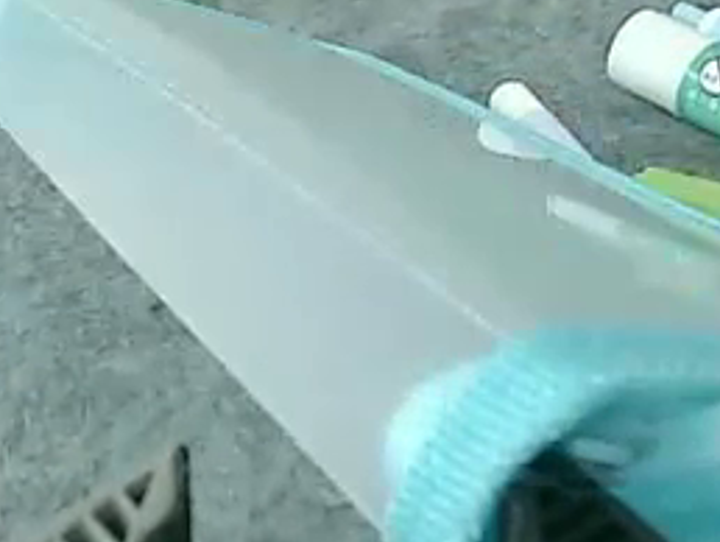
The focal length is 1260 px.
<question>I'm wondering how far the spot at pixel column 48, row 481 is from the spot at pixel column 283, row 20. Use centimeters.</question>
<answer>Straight line: 15.4 cm.</answer>
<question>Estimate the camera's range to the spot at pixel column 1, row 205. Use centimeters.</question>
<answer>The camera is 34.1 cm from the spot at pixel column 1, row 205.</answer>
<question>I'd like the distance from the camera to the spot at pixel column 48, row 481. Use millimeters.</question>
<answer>That's 278 mm.</answer>
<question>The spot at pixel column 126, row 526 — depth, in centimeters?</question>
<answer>11.1 cm from the camera.</answer>
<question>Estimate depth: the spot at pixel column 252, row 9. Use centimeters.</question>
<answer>The spot at pixel column 252, row 9 sits about 37.0 cm away.</answer>
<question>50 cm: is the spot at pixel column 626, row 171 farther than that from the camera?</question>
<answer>Nope.</answer>
